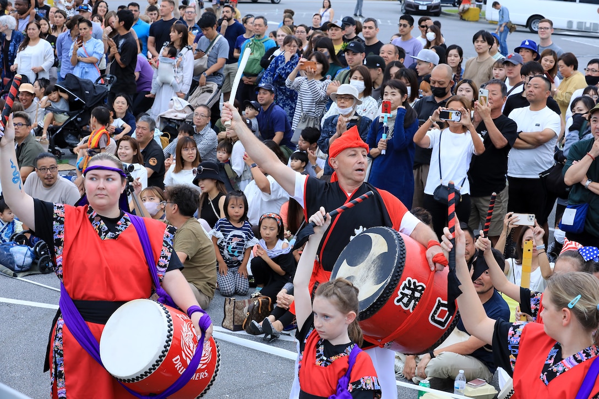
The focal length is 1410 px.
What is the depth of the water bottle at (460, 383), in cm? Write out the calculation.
Opposite edges: (462, 369), (457, 394)
Actual size ≈ 17.6 cm
Size in the image = √((462 − 457)² + (394 − 369)²) = 25 px
Depth = focal length × actual size / size in the image = 1410 × 17.6 / 25 = 992.6 cm
